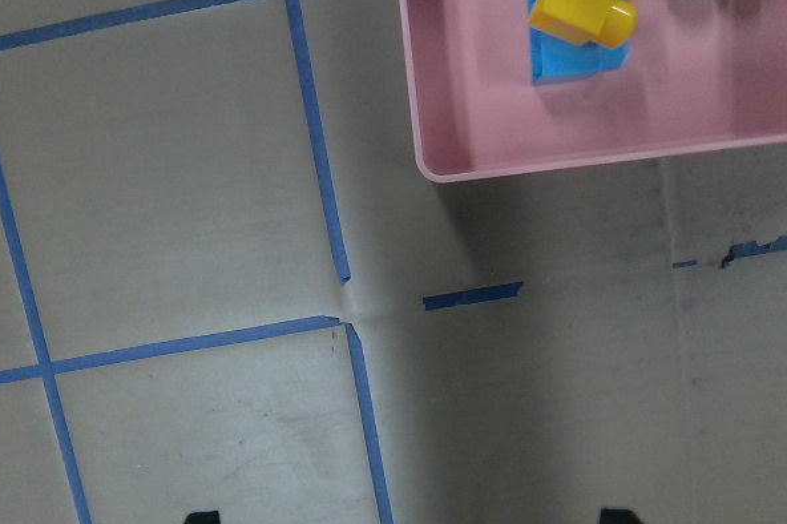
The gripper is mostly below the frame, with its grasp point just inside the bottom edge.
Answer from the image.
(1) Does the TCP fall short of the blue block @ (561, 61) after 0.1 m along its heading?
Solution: Yep
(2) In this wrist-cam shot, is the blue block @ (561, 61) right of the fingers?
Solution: Yep
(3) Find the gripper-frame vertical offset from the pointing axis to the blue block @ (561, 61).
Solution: Up 0.183 m
